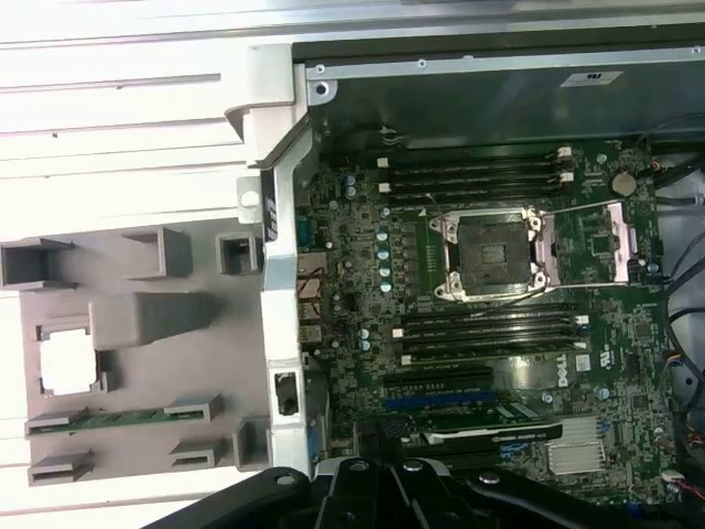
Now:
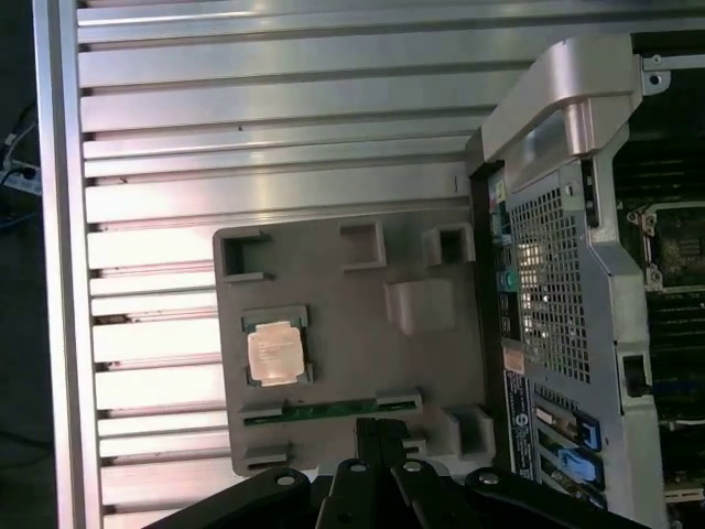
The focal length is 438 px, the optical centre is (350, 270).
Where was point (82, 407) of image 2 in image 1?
out of view
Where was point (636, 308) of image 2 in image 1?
[290, 323]
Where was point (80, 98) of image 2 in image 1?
out of view
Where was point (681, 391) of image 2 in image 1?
[471, 402]
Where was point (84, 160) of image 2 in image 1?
out of view
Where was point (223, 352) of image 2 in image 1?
[24, 361]
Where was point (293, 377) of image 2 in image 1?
[86, 386]
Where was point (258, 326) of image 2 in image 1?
[52, 335]
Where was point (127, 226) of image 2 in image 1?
out of view
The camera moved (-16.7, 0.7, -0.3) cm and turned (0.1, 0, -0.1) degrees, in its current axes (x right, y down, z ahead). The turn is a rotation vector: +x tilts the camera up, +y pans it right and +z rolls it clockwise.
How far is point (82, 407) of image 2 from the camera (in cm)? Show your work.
In image 1: out of view, so can't triangulate
Estimated depth ≈ 36.3 cm
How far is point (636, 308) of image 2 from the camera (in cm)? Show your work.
In image 1: (290, 323)
Lens distortion: small
Corrected for the turn = (290, 323) rotated by (-0.1, 0, 0.1) degrees = (290, 324)
Parallax in x = 290 − 636 = -346 px
Pixels from centre = 290 − 350 = -60 px
Depth = (focal length × move right − pixels from centre × move ahead) / parallax = (438 × (-16.7) − (-60) × (-0.3)) / (-346) = (-7314.6 − 18) / (-346) = -7332.6 / (-346) = 21.2 cm
